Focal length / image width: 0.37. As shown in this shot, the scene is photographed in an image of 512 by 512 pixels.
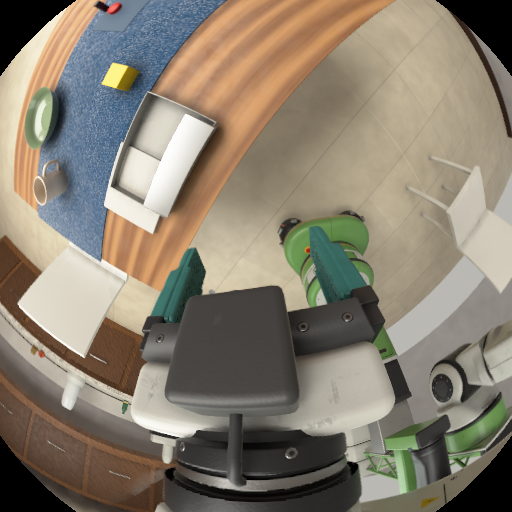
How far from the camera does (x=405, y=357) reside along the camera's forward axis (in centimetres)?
290.4

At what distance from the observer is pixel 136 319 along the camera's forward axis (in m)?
1.844

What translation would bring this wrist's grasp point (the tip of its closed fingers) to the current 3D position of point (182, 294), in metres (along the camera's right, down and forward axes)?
(-0.045, 0.029, -0.047)

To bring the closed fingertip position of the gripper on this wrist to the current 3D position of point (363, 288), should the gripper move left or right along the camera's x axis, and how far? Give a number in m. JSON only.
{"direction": "right", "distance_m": 0.055}

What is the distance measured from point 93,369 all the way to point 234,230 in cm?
224.5

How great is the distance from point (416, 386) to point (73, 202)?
5.281 meters

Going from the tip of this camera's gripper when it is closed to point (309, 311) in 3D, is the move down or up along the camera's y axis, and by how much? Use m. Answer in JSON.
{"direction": "down", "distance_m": 0.026}

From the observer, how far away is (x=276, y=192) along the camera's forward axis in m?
1.098

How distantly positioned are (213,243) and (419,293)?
2.522 m

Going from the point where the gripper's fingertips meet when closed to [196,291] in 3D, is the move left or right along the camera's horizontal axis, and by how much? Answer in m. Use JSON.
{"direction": "left", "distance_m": 0.045}

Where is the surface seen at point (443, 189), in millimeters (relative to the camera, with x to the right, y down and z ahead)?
(1666, -591, 1001)

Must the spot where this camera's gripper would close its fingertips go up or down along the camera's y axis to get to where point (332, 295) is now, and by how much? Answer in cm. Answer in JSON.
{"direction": "down", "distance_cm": 2.9}

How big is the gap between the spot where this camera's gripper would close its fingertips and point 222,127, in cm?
27.9

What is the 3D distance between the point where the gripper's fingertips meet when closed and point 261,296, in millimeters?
107

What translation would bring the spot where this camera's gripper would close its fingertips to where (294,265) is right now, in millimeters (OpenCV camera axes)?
(228, 60, 934)

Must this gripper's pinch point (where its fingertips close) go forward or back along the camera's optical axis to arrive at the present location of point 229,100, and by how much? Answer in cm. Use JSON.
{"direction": "forward", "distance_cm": 10.4}

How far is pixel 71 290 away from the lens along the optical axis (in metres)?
0.581

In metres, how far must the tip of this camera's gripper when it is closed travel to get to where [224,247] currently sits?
1.178

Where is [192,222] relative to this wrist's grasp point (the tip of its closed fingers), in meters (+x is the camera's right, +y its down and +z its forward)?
(-0.142, -0.071, 0.247)

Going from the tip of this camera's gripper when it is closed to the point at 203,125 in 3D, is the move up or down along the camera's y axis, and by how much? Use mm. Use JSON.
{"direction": "up", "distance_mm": 213}
